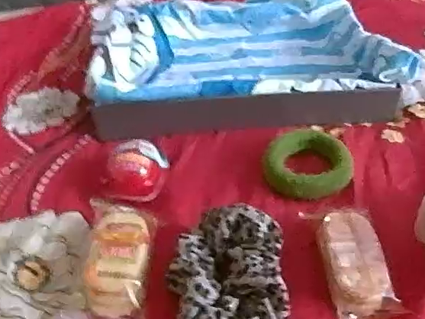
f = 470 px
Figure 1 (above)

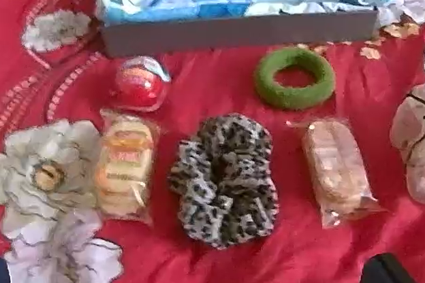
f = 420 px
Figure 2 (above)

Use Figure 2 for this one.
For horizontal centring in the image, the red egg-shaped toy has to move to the right.
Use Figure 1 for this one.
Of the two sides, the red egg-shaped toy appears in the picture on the left.
